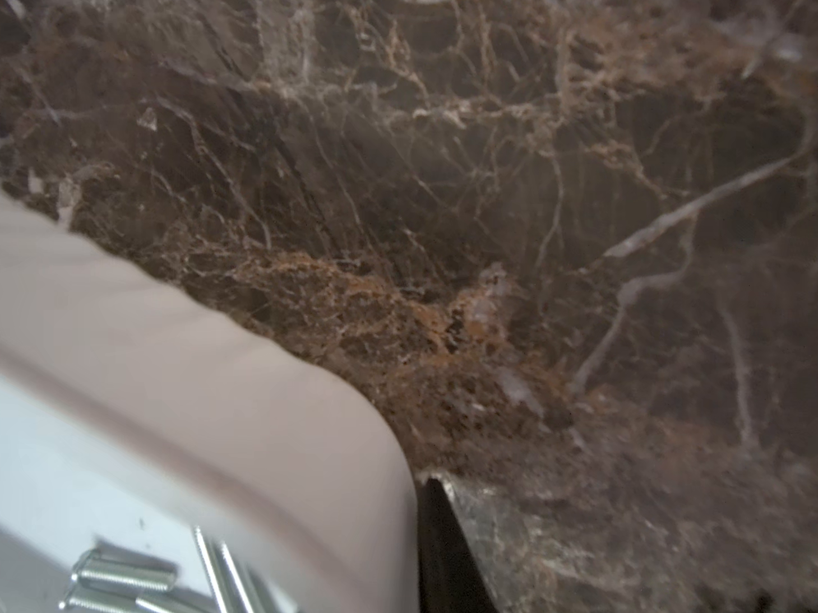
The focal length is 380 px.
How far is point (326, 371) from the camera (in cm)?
11.4
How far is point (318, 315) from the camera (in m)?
0.11
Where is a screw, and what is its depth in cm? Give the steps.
Position in the image: (94, 569)
Opposite edges: (75, 564), (176, 576)
Apparent span = sqrt((176 - 75)**2 + (576 - 564)**2) = 102 px
Physical span ~ 3.5 cm
Distance from the camera = focal length * physical span / apparent span = 380 * 3.5 / 102 = 13.0 cm
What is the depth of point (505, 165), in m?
0.10
